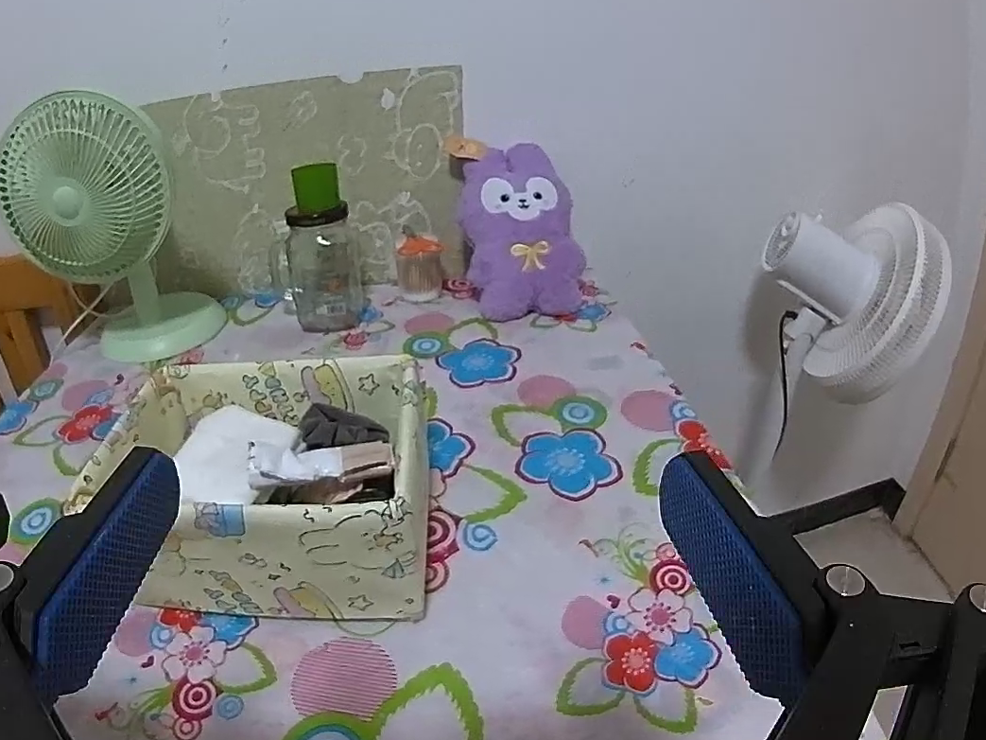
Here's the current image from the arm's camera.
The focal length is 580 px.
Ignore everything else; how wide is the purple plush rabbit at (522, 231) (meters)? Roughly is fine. Somewhere near 0.13 m.
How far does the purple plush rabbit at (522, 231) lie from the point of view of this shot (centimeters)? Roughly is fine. It's 65 cm away.
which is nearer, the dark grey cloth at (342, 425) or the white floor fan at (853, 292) The dark grey cloth is the nearer one.
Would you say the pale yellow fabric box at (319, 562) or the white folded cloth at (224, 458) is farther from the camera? The farther one is the white folded cloth.
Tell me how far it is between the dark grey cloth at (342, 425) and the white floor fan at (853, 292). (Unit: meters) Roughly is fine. Roughly 0.66 m in a straight line.
